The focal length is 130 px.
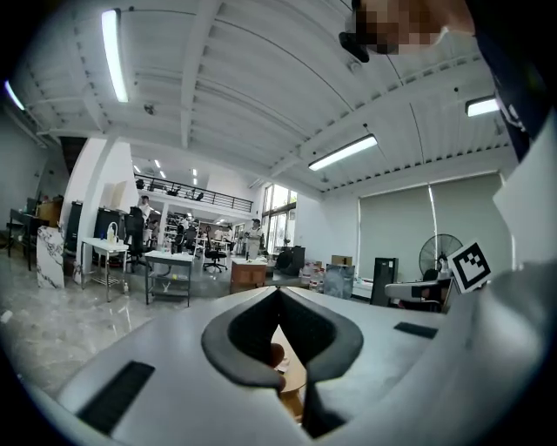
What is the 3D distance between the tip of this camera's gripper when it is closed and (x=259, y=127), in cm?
230.1

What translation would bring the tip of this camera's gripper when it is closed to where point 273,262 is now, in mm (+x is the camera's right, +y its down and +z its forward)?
(-88, 932, 3206)

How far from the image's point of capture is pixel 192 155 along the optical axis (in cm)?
208.3

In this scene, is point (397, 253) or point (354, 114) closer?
point (354, 114)

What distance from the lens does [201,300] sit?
195.6 centimetres

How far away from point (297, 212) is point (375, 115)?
3.89 metres

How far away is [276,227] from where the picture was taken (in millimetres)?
6108

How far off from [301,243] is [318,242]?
702mm

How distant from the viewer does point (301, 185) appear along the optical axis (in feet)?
11.52

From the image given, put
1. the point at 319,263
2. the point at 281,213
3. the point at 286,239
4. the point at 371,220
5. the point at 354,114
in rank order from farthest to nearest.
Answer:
the point at 281,213 → the point at 286,239 → the point at 319,263 → the point at 371,220 → the point at 354,114

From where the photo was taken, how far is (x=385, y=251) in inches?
98.53

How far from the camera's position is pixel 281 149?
7.436ft

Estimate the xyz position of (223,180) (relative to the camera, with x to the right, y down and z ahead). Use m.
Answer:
(-2.475, -2.008, 5.731)

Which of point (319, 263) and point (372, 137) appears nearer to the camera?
point (372, 137)

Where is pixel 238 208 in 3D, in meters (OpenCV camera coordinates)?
(-1.761, -0.705, 5.865)

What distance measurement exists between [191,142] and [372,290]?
4.40 m

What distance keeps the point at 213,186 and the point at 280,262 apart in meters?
4.48

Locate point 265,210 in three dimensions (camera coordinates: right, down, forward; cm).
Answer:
(-55.1, -69.2, 660.3)

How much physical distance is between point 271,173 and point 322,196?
1.92m

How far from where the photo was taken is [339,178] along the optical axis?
3030 mm

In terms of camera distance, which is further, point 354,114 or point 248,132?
point 248,132

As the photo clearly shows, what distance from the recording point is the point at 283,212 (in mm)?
5912

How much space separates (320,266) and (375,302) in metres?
1.75

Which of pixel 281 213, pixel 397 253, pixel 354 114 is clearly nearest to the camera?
pixel 354 114

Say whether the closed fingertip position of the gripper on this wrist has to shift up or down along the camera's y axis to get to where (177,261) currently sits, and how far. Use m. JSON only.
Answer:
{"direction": "down", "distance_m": 0.488}

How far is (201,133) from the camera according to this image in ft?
6.18

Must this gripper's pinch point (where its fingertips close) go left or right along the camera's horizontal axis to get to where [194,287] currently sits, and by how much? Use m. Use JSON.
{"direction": "left", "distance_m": 1.487}
